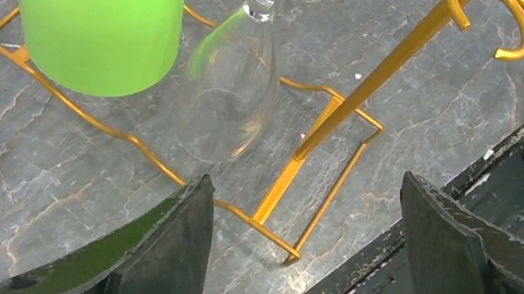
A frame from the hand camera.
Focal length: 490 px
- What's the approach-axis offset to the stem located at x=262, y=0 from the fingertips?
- About 10.6 centimeters.
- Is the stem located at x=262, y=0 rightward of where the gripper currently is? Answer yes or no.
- No.
